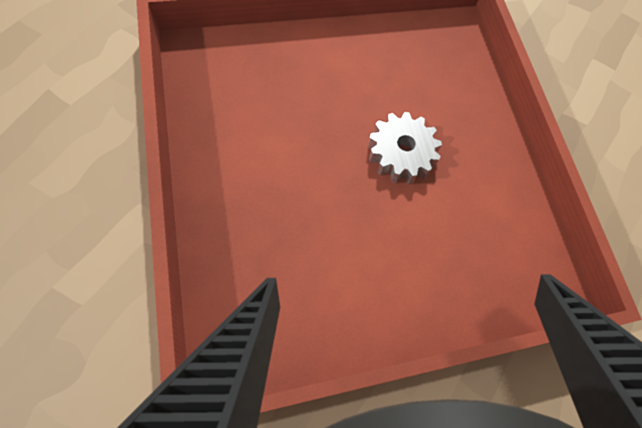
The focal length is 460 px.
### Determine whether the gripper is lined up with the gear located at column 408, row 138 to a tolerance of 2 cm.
Yes

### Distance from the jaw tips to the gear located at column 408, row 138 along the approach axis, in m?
0.109 m forward.

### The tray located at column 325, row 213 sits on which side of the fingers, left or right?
The answer is left.

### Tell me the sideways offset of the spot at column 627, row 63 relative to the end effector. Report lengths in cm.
Estimate: 13.9 cm right.

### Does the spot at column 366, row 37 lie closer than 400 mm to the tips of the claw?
Yes

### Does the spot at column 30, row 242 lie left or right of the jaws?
Confirmed: left.

